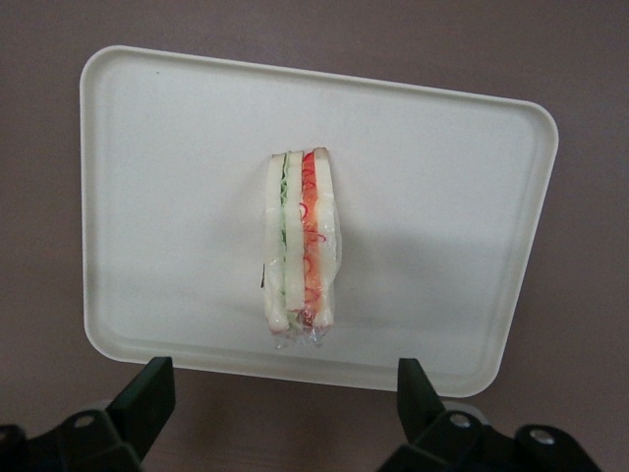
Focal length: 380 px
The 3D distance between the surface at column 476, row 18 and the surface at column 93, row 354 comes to 17 inches.
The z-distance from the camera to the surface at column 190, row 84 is 12 inches.
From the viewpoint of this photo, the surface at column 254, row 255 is 13 inches away.
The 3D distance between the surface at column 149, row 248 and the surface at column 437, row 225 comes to 10 inches.
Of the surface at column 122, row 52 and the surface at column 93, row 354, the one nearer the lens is the surface at column 122, row 52.
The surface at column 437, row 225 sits 13 inches from the camera.
